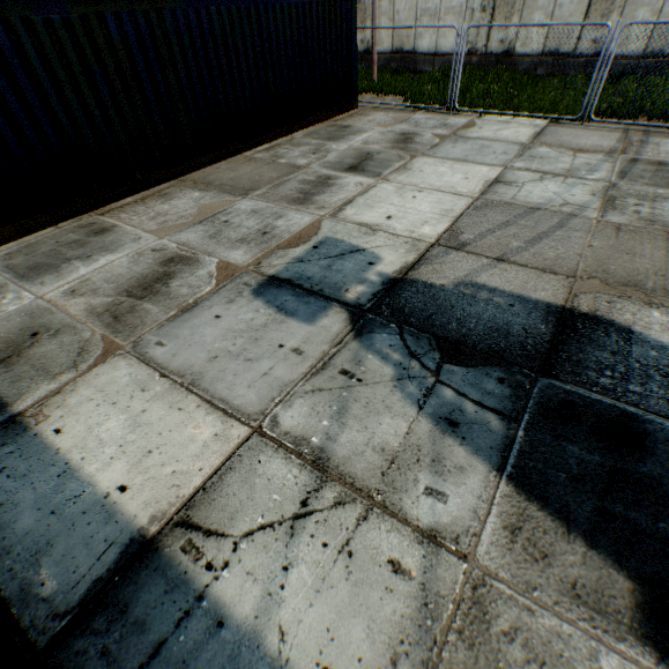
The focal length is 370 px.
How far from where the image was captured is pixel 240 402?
3.56 meters

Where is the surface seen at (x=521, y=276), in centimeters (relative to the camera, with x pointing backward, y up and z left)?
(-494, 77, -251)

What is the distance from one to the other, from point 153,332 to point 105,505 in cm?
211

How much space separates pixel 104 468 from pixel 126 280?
3121 mm

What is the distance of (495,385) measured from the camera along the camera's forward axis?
11.7 ft

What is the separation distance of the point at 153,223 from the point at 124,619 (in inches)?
243

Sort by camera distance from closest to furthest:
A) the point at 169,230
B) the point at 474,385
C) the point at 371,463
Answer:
the point at 371,463 < the point at 474,385 < the point at 169,230

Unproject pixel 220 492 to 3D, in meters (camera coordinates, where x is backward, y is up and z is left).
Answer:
(-2.89, -1.24, 0.90)

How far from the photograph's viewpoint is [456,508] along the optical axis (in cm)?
270

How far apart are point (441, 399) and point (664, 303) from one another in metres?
3.21

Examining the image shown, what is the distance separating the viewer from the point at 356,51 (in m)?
12.2

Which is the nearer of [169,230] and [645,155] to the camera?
[169,230]

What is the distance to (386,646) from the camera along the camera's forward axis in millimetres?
2126

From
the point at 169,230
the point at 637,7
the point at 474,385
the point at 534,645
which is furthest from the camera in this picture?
the point at 637,7

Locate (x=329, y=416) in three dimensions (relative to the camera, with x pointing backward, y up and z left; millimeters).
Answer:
(-3382, -755, 40)

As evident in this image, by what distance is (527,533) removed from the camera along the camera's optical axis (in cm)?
255

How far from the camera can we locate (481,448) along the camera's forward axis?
120 inches

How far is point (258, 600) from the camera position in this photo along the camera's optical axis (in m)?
2.33

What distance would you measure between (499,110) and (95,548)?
565 inches

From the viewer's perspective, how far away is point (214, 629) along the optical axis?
2.23 metres

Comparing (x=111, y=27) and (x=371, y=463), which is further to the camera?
(x=111, y=27)

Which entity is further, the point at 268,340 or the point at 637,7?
the point at 637,7

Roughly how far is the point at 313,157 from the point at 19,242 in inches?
248
